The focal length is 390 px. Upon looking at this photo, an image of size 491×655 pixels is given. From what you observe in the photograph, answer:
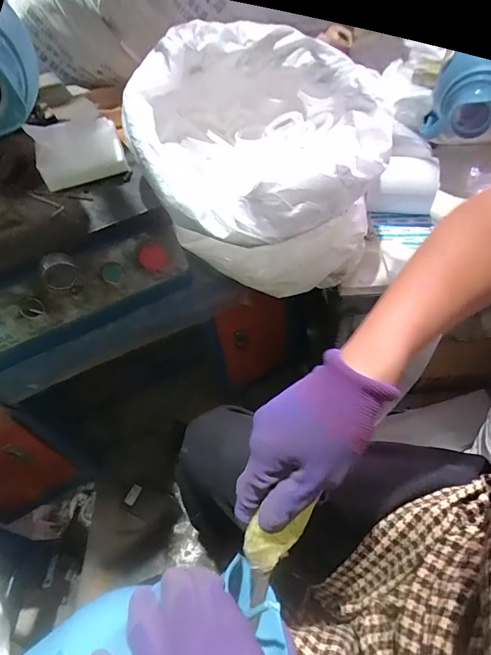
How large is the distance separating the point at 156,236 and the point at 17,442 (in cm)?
67.5

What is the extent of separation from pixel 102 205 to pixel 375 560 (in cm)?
54.8

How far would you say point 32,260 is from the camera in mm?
525

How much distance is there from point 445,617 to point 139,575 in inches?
27.68

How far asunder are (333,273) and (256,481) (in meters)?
0.395

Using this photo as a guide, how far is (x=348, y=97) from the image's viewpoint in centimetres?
56.1

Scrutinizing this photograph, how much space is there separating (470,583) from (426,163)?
617 millimetres

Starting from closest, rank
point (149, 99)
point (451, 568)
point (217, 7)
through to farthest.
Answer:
1. point (451, 568)
2. point (149, 99)
3. point (217, 7)

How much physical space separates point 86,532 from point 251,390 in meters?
0.545

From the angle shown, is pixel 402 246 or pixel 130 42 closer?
pixel 402 246

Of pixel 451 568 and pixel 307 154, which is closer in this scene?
pixel 451 568

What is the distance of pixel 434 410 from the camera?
929 mm

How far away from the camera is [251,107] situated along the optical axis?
0.647m

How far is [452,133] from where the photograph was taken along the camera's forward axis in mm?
750

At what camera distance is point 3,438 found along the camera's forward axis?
35.99 inches

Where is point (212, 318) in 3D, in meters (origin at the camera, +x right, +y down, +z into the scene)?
(-0.067, -0.018, 0.791)

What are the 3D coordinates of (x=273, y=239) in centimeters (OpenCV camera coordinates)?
(3.4, -10.6, 47.2)

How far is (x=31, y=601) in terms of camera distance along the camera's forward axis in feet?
2.837

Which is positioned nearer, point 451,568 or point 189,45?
point 451,568

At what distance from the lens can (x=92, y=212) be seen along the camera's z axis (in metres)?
0.540

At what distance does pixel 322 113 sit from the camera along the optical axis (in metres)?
0.585

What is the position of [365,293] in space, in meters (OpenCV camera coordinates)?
(0.188, -0.052, 0.610)

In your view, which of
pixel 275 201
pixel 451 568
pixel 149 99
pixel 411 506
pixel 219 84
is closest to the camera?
pixel 451 568
